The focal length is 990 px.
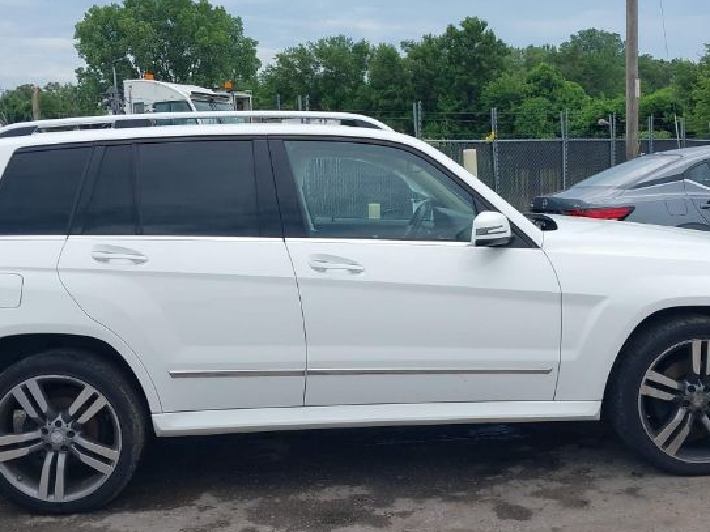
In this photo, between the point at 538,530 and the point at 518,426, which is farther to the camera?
the point at 518,426

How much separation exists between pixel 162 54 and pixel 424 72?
99.1 feet

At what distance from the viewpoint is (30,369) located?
440 centimetres

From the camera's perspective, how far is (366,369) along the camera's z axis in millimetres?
4498

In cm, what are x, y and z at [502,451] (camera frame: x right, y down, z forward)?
(78, 98, 524)

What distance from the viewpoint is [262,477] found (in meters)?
4.96

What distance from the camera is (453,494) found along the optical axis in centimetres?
463

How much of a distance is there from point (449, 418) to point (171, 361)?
1295 mm

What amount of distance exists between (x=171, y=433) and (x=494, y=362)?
4.97 ft

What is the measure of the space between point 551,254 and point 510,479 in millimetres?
1120

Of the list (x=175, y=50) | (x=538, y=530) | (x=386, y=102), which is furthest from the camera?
(x=175, y=50)

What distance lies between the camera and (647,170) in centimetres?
938

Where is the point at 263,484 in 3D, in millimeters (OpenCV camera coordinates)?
(-450, 1072, 4867)

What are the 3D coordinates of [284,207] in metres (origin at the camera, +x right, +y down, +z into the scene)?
(-0.33, -0.27, 4.58)

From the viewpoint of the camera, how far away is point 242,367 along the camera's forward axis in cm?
445

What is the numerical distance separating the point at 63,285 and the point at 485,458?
230 cm

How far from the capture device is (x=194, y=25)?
76.3m

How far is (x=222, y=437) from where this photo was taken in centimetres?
575

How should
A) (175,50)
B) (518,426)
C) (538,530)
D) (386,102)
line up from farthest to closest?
(175,50), (386,102), (518,426), (538,530)

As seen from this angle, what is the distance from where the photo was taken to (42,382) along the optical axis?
443 cm

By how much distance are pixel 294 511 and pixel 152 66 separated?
75.3 m

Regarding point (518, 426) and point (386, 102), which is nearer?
point (518, 426)

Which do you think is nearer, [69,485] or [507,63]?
[69,485]
